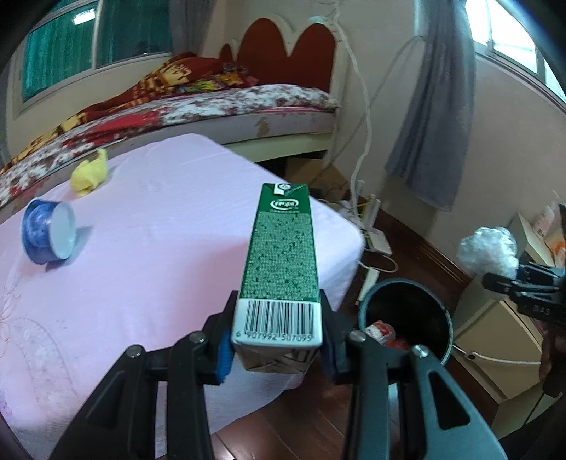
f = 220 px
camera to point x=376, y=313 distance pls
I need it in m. 0.509 m.
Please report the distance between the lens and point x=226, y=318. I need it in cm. 9.1 cm.
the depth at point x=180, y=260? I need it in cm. 18.8 cm.
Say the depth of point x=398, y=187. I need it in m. 0.859 m.
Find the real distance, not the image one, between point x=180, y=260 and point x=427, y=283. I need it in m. 0.924 m.
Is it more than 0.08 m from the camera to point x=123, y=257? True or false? True.
